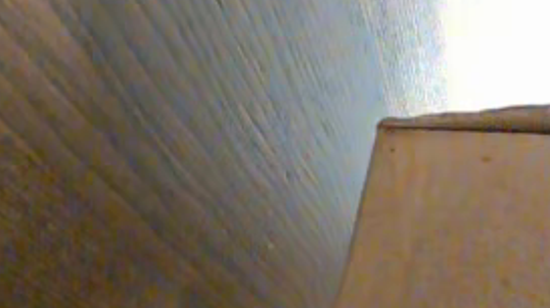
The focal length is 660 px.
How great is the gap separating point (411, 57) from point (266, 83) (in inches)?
3.76

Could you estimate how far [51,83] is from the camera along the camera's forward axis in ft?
0.420

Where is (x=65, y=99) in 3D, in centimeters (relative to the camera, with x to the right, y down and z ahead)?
(-4.4, -1.1, 13.2)

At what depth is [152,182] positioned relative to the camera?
0.540 ft

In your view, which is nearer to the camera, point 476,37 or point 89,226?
point 89,226

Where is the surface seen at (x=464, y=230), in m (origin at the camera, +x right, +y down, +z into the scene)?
(0.036, 0.015, 0.133)

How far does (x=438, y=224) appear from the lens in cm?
13.5

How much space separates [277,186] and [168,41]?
0.080 metres

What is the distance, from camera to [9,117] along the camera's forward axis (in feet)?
0.398

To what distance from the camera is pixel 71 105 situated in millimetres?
134

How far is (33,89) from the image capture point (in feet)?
0.408

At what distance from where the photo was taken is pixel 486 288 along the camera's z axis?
4.95 inches

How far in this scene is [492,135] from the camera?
0.464ft

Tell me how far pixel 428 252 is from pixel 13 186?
84 millimetres

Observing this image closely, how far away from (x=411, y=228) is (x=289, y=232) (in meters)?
0.104

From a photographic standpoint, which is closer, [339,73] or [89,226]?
[89,226]

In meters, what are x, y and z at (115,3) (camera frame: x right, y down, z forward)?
(-0.033, -0.031, 0.135)

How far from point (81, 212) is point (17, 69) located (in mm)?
40

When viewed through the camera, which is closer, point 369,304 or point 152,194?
point 369,304

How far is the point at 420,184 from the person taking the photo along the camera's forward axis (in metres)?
0.141

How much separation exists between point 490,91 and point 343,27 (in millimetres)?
174

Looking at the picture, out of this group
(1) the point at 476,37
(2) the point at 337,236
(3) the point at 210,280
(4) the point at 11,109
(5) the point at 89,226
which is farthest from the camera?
(1) the point at 476,37

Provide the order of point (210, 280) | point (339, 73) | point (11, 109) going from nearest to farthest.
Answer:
point (11, 109) → point (210, 280) → point (339, 73)
